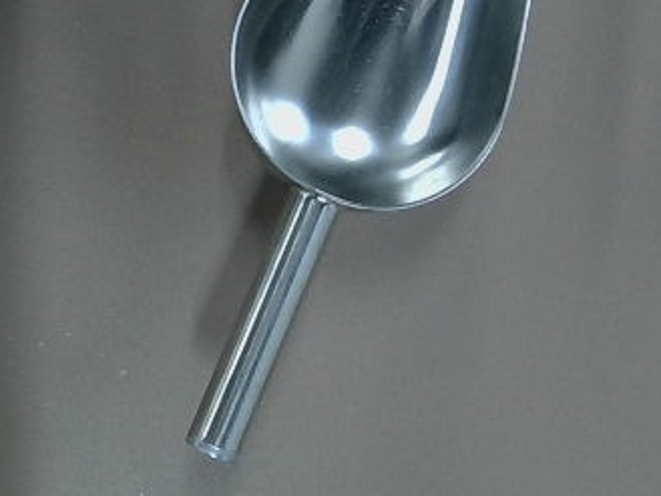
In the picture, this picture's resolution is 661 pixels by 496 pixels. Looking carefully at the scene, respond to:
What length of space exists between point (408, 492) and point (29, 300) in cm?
16.9

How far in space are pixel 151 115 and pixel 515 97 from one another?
0.140m

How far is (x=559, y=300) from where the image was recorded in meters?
0.380

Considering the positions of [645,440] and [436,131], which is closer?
[436,131]

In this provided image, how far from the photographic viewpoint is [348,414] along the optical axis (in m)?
0.370

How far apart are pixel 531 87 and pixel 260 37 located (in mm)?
116

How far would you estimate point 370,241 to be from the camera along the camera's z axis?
0.365 meters

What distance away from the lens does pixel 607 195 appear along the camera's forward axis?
37.9 centimetres

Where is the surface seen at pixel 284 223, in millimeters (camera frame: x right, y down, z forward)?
(-16, -8, 314)

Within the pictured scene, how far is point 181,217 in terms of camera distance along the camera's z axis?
351 millimetres

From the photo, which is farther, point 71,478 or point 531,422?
point 531,422

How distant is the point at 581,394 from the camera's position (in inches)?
15.16

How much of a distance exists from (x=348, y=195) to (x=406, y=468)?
0.126m

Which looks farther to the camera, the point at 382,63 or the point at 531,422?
the point at 531,422

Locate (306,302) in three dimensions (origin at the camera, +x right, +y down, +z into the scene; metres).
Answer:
(-0.009, 0.021, 0.362)

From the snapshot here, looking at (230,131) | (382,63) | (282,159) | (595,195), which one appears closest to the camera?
(282,159)

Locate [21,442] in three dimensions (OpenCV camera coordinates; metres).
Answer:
(-0.120, 0.076, 0.348)

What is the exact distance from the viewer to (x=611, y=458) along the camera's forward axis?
0.390 meters

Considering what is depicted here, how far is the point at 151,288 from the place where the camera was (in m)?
0.352

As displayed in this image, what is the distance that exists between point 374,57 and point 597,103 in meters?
0.100

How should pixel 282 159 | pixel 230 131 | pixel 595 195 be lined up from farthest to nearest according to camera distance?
pixel 595 195, pixel 230 131, pixel 282 159

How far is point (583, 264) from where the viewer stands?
38.0 cm

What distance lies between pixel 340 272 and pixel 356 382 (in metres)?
0.045
